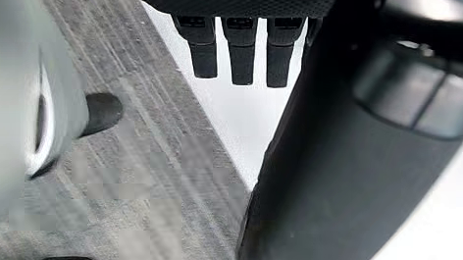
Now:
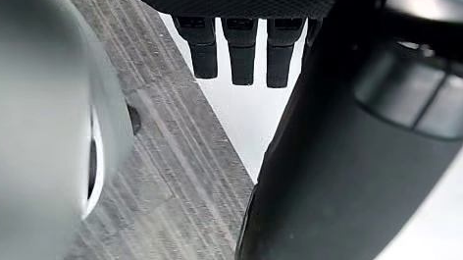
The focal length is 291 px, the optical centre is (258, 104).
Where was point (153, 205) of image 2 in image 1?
[135, 194]
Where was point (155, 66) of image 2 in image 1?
[136, 54]
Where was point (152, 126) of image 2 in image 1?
[134, 113]
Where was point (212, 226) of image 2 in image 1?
[196, 214]
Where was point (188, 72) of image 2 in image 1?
[172, 60]
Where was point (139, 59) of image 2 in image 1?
[121, 47]
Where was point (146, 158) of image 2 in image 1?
[129, 147]
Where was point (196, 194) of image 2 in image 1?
[180, 183]
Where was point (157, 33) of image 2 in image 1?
[138, 21]
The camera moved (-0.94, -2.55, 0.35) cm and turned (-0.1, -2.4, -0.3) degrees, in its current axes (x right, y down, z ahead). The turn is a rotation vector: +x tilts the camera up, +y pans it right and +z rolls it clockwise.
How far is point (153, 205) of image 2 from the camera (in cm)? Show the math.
In image 1: (135, 194)
Lens distortion: small
With the camera's turn undone = (135, 194) rotated by (0.1, 2.4, 0.3) degrees = (149, 191)
Shift in y = 191 - 205 = -14 px
Pixels from centre = 191 - 104 = 87 px
Depth = (focal length * move down - pixels from centre * move ahead) / shift = (291 * (-2.55) - 87 * 0.35) / (-14) = (-742.05 - 30.45) / (-14) = -772.5 / (-14) = 55.2 cm
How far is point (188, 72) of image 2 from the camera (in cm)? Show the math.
In image 1: (172, 60)
Lens distortion: small
With the camera's turn undone = (172, 60) rotated by (0.1, 2.4, 0.3) degrees = (185, 60)
Shift in y = 60 - 72 = -12 px
Pixels from centre = 60 - 104 = -44 px
Depth = (focal length * move down - pixels from centre * move ahead) / shift = (291 * (-2.55) - (-44) * 0.35) / (-12) = (-742.05 - (-15.4)) / (-12) = -726.65 / (-12) = 60.6 cm
